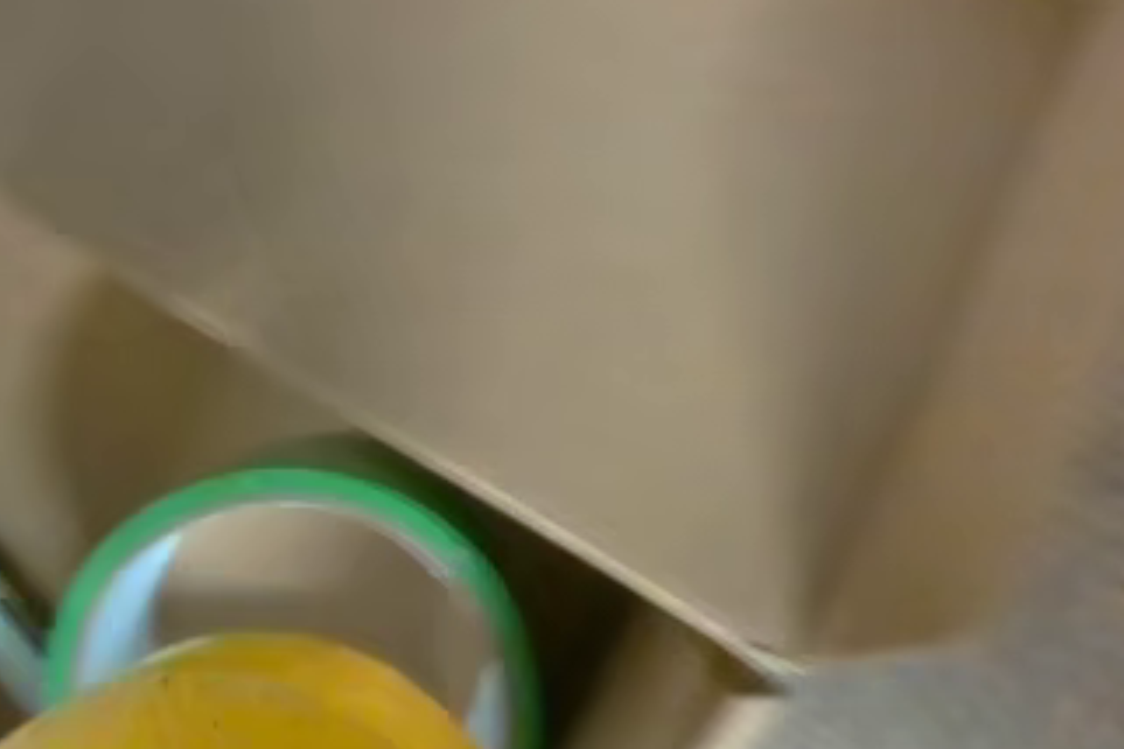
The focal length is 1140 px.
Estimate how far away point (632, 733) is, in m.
0.206
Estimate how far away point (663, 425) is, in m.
0.159
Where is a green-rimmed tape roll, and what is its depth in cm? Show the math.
Location: (334, 491)
Edge pixels: (101, 546), (530, 648)
Span in the image = sqrt((530 - 101)^2 + (648 - 546)^2) = 441 px
Real span ≈ 8.6 cm
Distance from the camera = focal length * real span / span in the image = 1140 * 8.6 / 441 = 22.2 cm
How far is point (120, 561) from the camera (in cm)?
21.8
